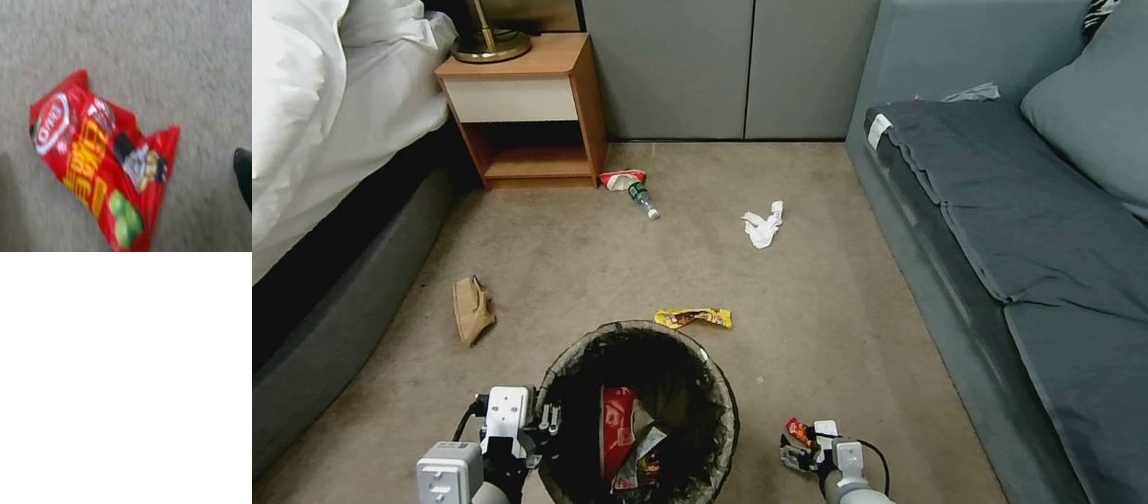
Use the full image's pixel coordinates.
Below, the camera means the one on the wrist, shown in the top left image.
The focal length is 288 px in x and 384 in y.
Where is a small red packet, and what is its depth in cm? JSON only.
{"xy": [106, 186], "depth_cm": 11.1}
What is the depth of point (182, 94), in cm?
13.5
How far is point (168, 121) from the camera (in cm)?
13.2
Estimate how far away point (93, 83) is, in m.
0.137
